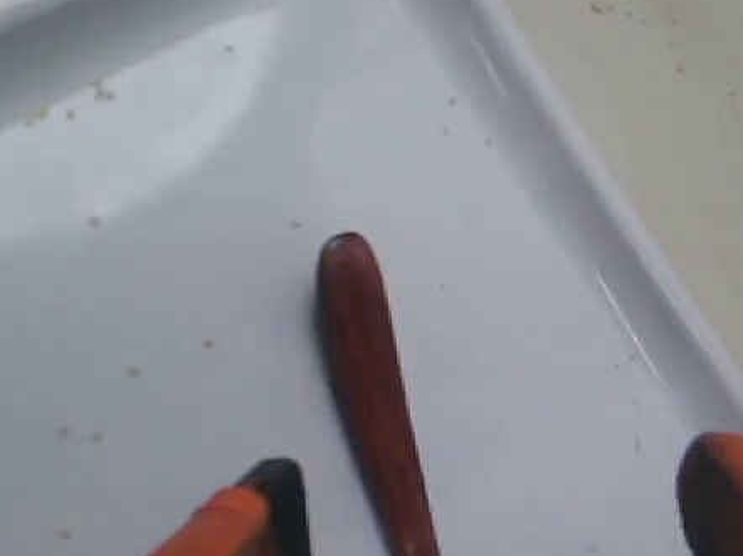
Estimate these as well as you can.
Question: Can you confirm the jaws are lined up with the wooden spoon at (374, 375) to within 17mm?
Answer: Nope

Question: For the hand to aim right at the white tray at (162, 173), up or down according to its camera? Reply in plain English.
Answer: In image space, the end effector points at the white tray at (162, 173) after moving up.

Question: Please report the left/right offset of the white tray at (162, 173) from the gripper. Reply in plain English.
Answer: Seen from the wrist camera, the white tray at (162, 173) is offset from the fingertips by 71mm to the left.

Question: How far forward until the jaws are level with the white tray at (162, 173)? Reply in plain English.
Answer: Along the tool axis, the white tray at (162, 173) sits beyond the tool tip by 72mm.

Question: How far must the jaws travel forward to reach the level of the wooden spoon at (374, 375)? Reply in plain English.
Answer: In the gripper's forward direction, the gap from the tips to the wooden spoon at (374, 375) measures 63mm.

